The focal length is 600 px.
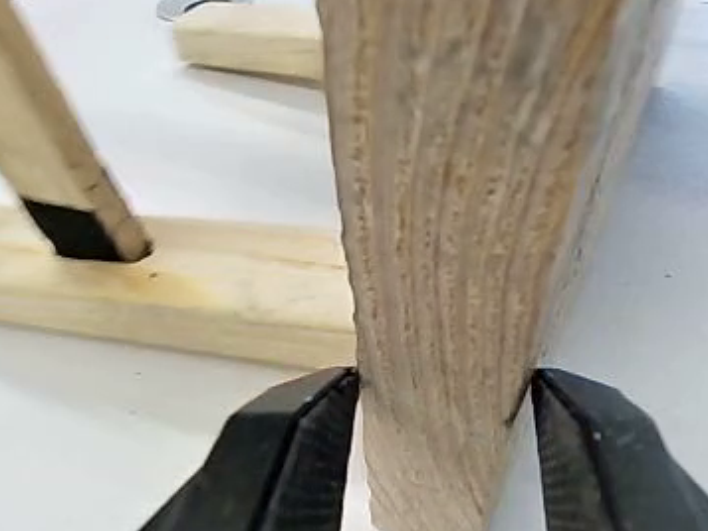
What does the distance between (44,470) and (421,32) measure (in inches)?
6.11

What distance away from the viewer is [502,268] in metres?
0.07

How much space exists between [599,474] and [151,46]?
14.35 inches

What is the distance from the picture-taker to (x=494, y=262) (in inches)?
2.94

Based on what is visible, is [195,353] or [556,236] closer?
[556,236]

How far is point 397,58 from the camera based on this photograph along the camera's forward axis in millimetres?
68

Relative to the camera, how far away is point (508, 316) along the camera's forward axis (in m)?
0.08

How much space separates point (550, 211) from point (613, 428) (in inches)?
1.10

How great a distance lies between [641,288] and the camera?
0.18 metres

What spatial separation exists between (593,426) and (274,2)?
1.250ft

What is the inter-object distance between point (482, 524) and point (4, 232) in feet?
0.59

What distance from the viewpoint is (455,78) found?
66 mm

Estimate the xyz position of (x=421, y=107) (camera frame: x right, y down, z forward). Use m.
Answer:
(0.008, -0.017, 0.070)

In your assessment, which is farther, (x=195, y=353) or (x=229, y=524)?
(x=195, y=353)

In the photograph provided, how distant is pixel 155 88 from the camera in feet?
1.09

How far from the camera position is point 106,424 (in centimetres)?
17.4

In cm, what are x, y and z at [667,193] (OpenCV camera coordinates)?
(11.5, -2.8, 21.2)

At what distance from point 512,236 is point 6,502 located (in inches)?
6.06

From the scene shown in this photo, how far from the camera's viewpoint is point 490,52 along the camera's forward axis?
63 millimetres

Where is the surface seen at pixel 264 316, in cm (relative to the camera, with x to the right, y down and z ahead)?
(-2.3, 1.4, 16.7)

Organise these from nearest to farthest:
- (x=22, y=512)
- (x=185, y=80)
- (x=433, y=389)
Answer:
(x=433, y=389) → (x=22, y=512) → (x=185, y=80)

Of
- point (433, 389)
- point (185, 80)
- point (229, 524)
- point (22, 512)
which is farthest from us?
point (185, 80)

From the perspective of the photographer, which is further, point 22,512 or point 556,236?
point 22,512
